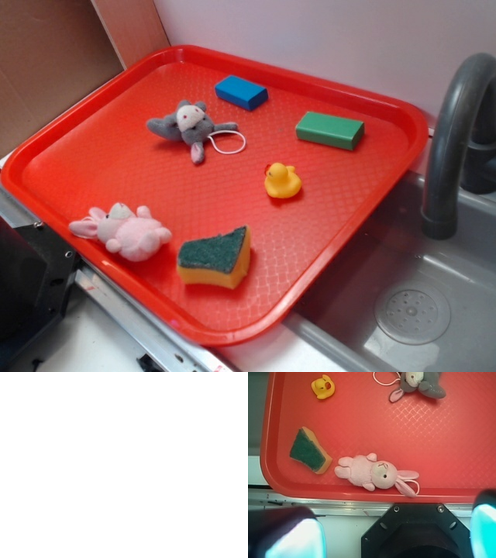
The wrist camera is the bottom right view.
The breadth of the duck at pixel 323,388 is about 3.2 centimetres.
